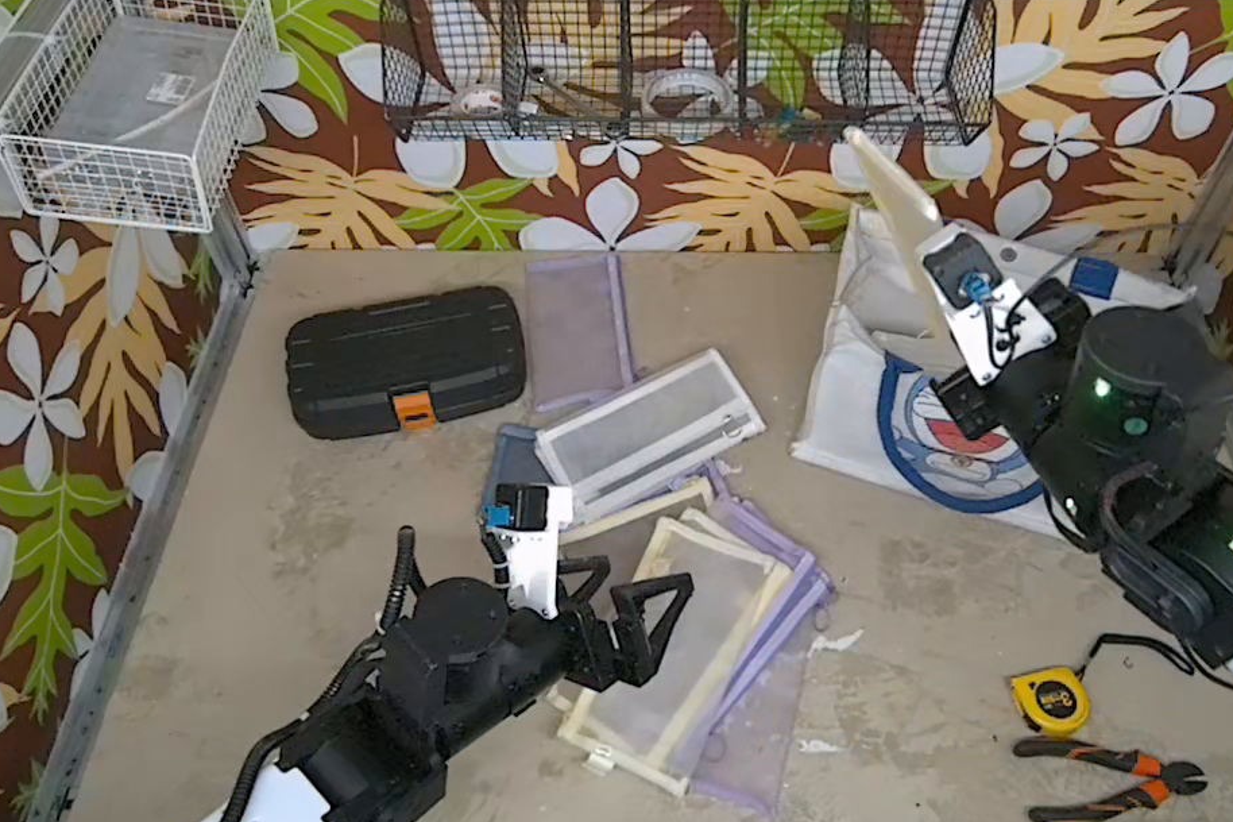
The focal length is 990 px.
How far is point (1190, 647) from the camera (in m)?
0.497
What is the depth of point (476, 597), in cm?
60.2
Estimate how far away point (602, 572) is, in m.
0.791
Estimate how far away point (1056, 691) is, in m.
0.871
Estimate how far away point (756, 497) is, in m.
1.025
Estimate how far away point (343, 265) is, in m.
1.248
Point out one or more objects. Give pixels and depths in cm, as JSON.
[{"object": "orange black pliers", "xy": [1166, 778], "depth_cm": 84.3}, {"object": "black plastic tool case", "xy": [395, 365], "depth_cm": 105.0}, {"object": "large purple mesh pouch", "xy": [742, 755], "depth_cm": 86.0}, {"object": "yellow tape measure", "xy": [1056, 701], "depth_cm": 86.3}, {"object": "white mesh pouch", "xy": [692, 411], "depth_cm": 104.6}]
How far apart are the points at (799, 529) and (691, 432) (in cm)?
14.9
